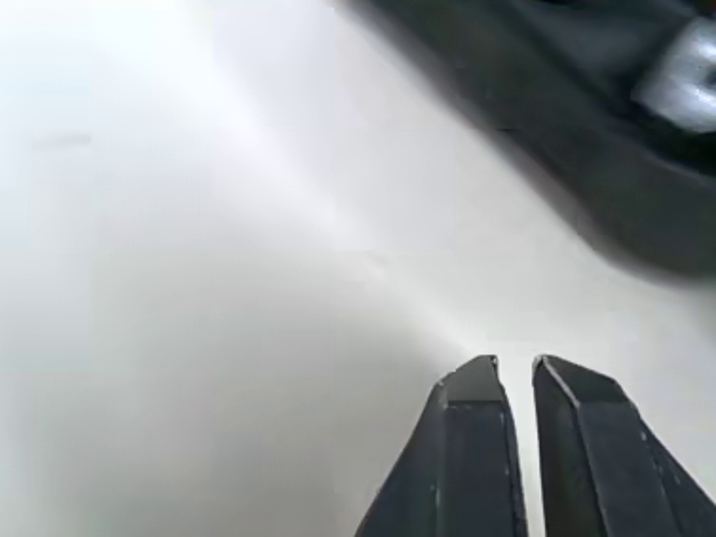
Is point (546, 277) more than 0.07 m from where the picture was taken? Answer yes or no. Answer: Yes
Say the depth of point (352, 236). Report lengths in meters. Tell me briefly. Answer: I'd estimate 0.141 m.
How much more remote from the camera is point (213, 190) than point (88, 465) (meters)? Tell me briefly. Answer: About 0.029 m further away.
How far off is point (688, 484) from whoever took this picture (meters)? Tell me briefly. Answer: It's roughly 0.065 m from the lens.
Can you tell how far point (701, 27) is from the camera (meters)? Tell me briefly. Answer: About 0.140 m from the camera.
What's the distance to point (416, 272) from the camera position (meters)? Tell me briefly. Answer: Somewhere near 0.137 m.
